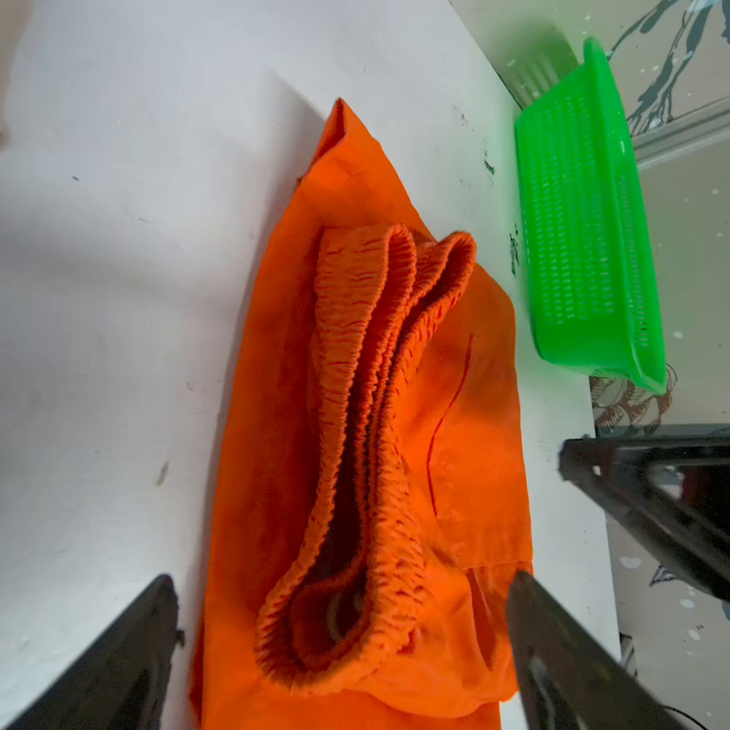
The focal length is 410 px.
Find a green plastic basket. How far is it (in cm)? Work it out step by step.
Position in the image: (587, 241)
Opposite edges: (564, 77), (604, 376)
Size in pixels = sqrt((604 - 564)^2 + (376 - 77)^2) = 302 px
True size ≈ 31.8 cm
Distance from the camera = focal length * true size / size in pixels = 410 * 31.8 / 302 = 43.2 cm
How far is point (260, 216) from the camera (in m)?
0.198
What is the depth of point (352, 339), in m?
0.155
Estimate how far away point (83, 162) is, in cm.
14.3
